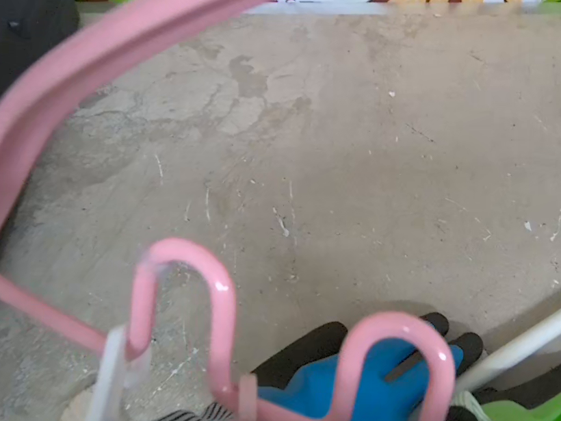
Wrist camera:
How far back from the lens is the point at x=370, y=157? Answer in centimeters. 38.1 cm.
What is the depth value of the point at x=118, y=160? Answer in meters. 0.410 m.
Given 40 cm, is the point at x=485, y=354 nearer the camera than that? Yes.
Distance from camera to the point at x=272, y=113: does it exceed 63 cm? No.
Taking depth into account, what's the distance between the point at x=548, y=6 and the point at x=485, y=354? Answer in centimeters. 38.5 cm.
